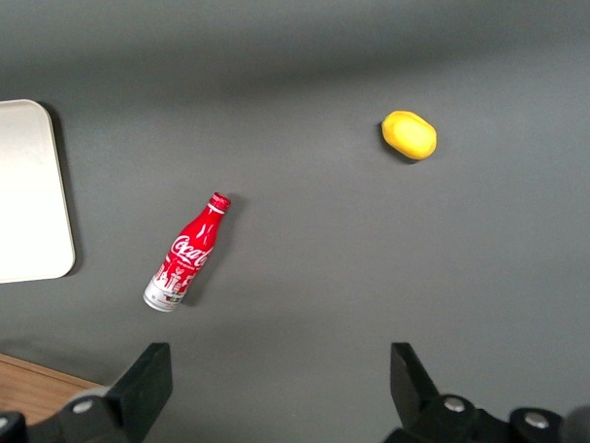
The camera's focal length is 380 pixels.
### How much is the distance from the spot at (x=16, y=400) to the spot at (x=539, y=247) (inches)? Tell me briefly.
Approximately 32 inches.

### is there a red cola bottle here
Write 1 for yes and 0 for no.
1

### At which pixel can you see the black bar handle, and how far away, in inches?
This image doesn't seem to have a black bar handle in it.

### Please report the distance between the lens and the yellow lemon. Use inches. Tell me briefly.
It's 20 inches away.

